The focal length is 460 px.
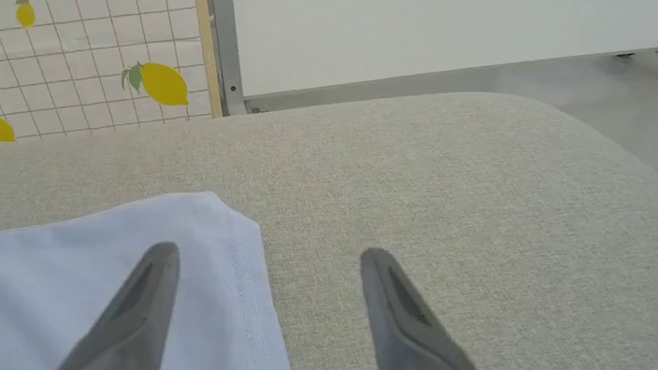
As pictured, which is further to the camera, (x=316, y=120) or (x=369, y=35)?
(x=369, y=35)

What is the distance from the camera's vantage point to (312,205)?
0.294m

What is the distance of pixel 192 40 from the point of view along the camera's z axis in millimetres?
827

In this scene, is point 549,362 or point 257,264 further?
point 257,264

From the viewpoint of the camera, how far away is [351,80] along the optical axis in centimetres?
116.2

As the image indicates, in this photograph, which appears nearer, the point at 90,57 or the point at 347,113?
the point at 347,113

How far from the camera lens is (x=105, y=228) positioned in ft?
0.852

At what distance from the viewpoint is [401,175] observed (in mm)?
326

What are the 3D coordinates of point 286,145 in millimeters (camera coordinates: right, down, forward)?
(-33, -31, 364)

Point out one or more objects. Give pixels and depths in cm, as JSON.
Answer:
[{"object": "hem", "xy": [261, 368], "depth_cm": 19.5}]

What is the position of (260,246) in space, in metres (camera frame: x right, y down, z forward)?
(-0.038, 0.035, 0.258)

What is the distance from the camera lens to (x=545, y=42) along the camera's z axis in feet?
4.098

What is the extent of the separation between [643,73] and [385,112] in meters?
1.311

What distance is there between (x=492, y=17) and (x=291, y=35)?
474mm

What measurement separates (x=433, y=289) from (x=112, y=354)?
193mm

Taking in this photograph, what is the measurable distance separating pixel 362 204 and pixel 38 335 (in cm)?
19.6

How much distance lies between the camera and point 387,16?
1.094 meters

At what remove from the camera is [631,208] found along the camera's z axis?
31.2cm
